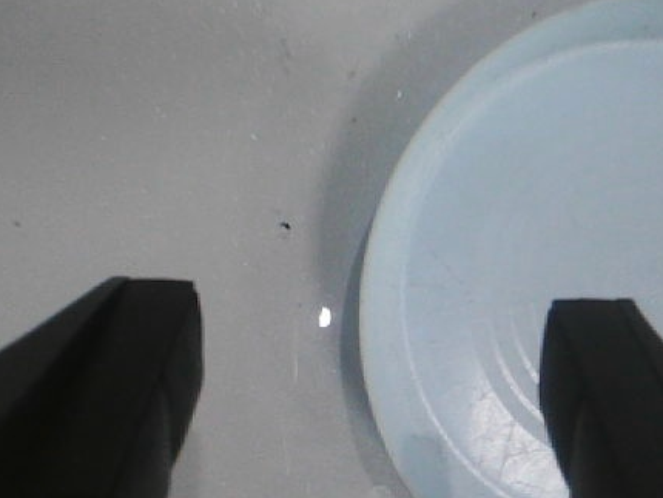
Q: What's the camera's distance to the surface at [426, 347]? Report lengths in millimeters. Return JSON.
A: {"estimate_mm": 232}
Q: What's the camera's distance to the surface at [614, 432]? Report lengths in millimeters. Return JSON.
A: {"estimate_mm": 82}
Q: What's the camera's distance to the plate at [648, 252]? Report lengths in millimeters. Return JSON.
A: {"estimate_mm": 235}
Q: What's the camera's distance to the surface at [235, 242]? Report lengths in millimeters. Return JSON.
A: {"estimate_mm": 226}
